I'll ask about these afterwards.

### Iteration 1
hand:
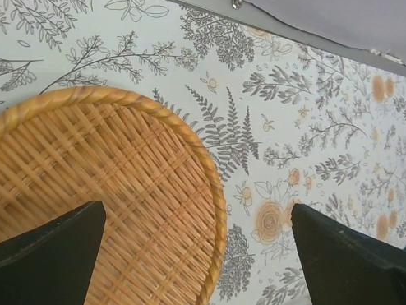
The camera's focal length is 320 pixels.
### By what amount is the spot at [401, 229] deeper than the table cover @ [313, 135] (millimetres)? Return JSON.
{"result_mm": 156}


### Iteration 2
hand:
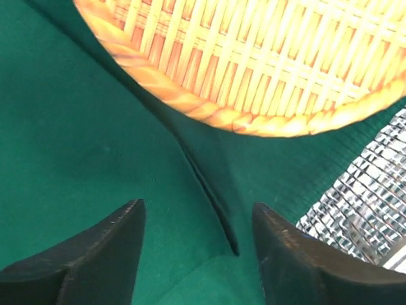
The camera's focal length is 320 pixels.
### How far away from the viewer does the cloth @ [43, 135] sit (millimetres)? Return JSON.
{"result_mm": 149}

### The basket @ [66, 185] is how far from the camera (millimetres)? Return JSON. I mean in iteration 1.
{"result_mm": 177}


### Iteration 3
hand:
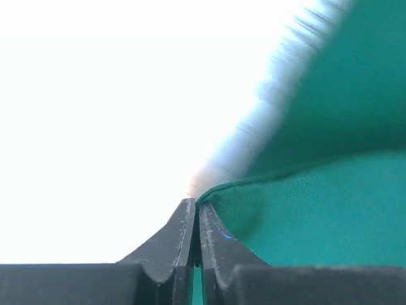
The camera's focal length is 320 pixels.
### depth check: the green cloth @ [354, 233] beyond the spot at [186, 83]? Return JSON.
{"result": false}

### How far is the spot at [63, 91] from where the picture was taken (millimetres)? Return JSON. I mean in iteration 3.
{"result_mm": 242}

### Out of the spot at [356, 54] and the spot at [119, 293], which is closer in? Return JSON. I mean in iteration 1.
{"result": "spot at [119, 293]"}

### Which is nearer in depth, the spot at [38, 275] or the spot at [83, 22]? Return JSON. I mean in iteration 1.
{"result": "spot at [38, 275]"}

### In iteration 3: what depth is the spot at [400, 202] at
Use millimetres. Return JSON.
{"result_mm": 174}

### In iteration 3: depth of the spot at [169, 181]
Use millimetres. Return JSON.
{"result_mm": 238}

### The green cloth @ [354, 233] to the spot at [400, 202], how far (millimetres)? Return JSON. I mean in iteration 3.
{"result_mm": 30}

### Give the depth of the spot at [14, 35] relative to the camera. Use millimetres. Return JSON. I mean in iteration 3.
{"result_mm": 243}

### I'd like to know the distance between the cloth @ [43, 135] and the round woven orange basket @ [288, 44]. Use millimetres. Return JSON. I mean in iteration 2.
{"result_mm": 117}

